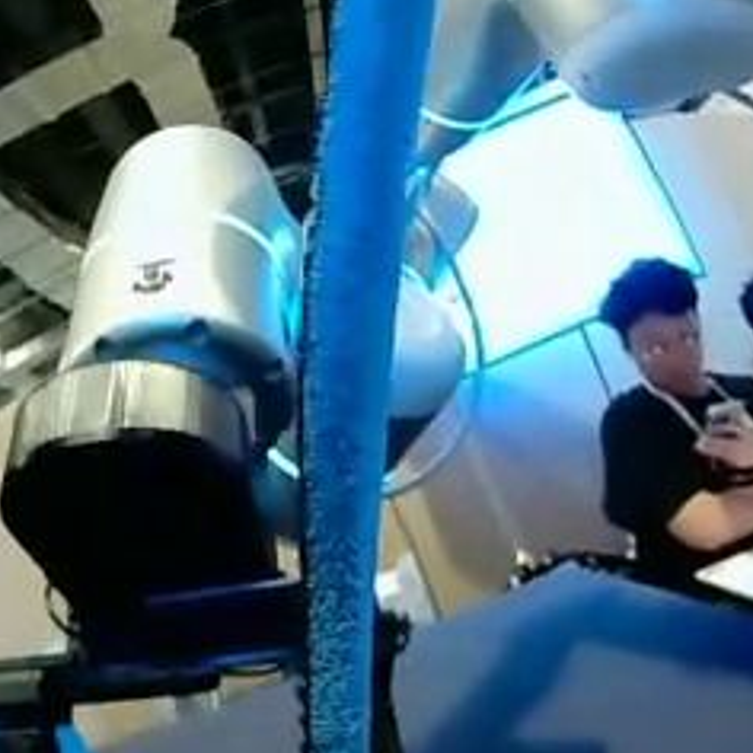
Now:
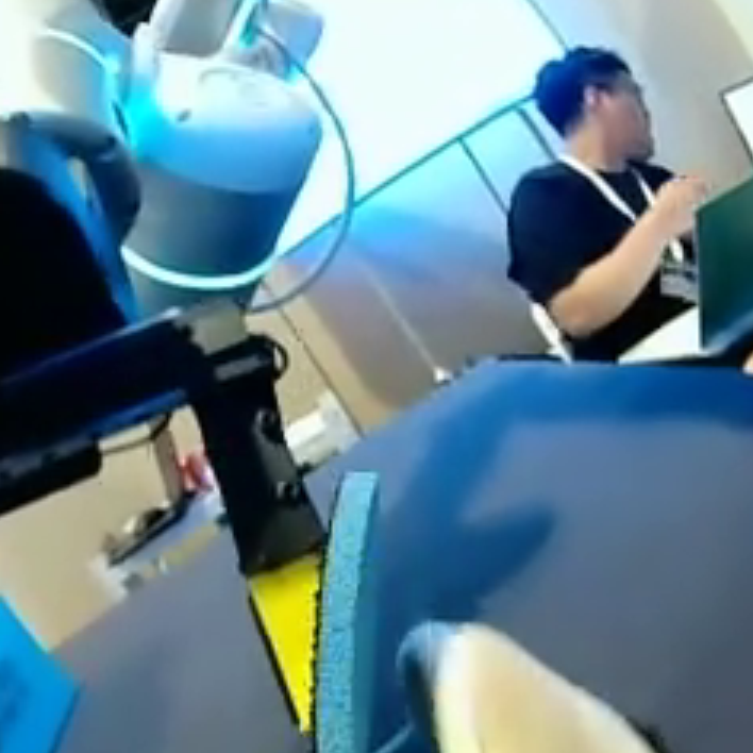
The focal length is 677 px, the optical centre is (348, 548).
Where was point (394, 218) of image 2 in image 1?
[508, 392]
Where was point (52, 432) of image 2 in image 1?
[185, 654]
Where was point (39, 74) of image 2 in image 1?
[217, 269]
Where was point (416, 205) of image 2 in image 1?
[530, 383]
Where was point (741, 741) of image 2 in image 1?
out of view
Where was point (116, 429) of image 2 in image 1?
[244, 663]
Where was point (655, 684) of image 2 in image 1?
out of view
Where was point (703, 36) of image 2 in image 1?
out of view
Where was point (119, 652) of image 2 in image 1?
out of view
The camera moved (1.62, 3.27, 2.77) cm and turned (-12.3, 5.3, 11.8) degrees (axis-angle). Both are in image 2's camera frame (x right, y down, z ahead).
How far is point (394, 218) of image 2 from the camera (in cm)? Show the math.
Match in image 1: (508, 392)
Lens distortion: too large to triangulate
Estimated depth ≈ 183.7 cm
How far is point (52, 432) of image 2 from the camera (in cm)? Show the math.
Match in image 1: (185, 654)
Lens distortion: too large to triangulate
Estimated depth ≈ 17.0 cm
